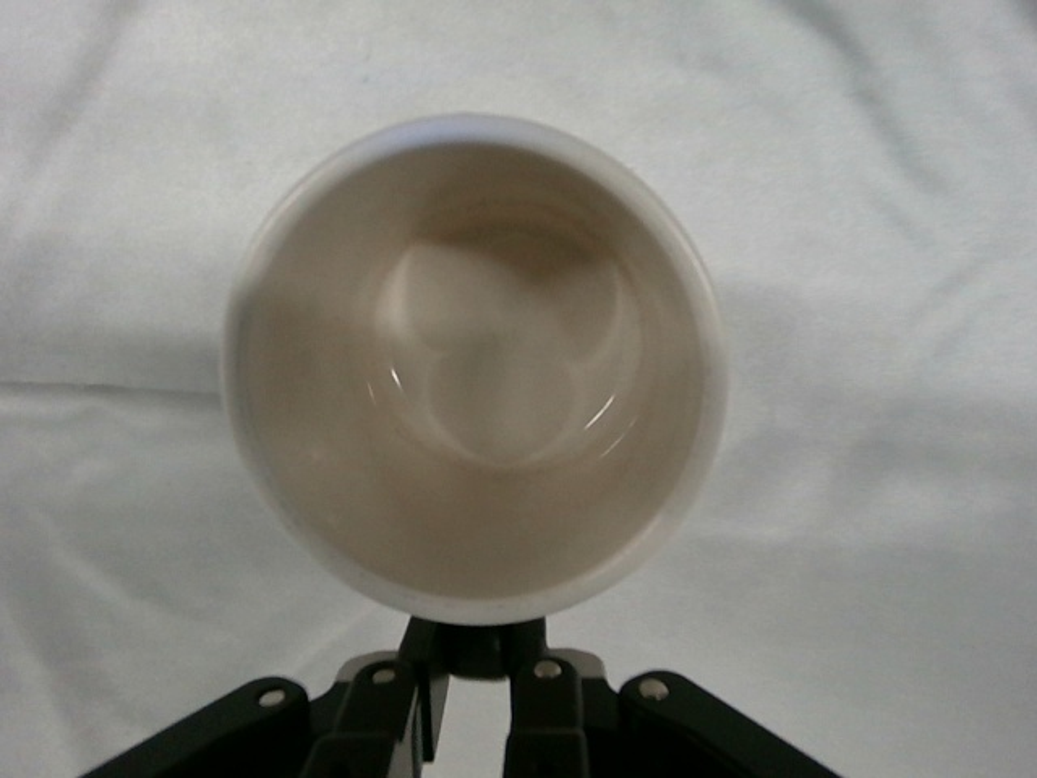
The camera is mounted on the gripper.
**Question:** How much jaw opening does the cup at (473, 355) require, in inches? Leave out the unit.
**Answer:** 3.9

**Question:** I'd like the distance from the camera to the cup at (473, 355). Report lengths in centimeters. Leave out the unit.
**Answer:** 19.2

